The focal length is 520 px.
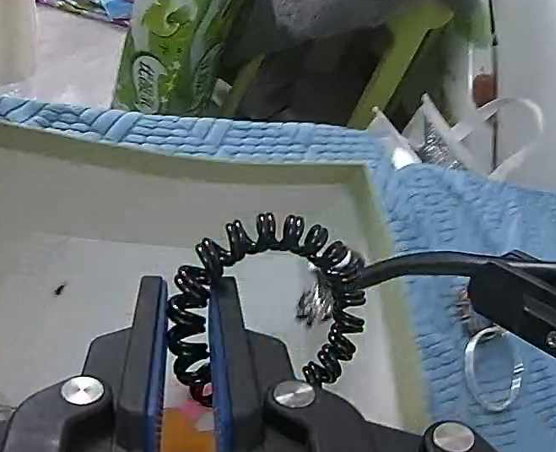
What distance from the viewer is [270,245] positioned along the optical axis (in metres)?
0.127

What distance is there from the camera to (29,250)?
298 millimetres

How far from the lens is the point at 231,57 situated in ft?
2.910

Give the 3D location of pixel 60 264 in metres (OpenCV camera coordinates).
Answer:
(-0.133, 0.026, 0.302)

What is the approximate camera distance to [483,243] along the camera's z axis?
44.9 centimetres

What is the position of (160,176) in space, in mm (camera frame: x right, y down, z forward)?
(-59, -25, 257)

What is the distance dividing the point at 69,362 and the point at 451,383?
26.1 centimetres

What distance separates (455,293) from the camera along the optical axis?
40.3 cm

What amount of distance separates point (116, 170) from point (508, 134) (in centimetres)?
79.5

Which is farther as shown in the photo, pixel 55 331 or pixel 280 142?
pixel 280 142

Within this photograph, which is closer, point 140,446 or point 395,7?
point 140,446

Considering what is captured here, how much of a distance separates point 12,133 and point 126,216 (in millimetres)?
88

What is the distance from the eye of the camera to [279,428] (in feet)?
0.254

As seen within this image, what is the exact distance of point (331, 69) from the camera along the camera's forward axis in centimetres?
109.1

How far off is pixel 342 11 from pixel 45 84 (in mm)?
586

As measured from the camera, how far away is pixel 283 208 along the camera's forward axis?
0.967ft

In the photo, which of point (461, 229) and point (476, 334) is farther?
point (461, 229)

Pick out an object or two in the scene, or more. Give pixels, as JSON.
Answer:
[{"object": "black coil bracelet", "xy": [276, 279]}]
